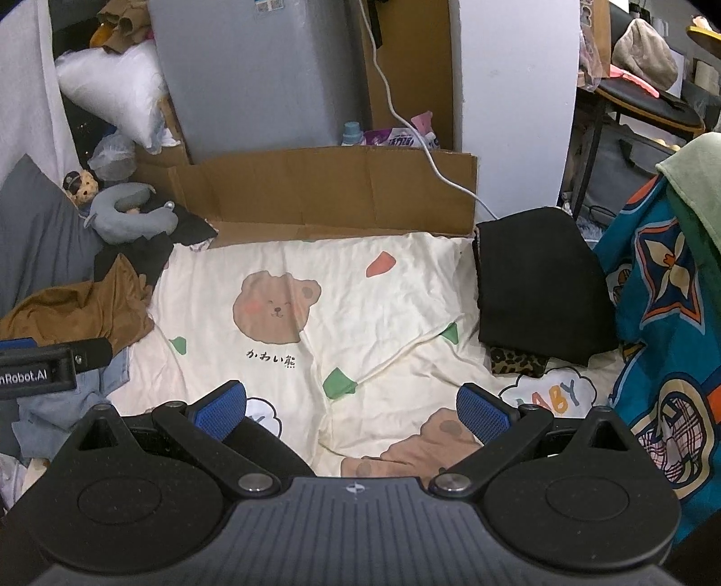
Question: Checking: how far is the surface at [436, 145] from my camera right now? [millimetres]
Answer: about 713 millimetres

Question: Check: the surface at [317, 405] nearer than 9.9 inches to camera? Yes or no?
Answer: no

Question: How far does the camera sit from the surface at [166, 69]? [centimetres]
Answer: about 64.9 centimetres

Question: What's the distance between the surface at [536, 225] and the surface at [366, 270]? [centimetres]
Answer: about 38.0 centimetres

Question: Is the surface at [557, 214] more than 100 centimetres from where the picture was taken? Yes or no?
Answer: no

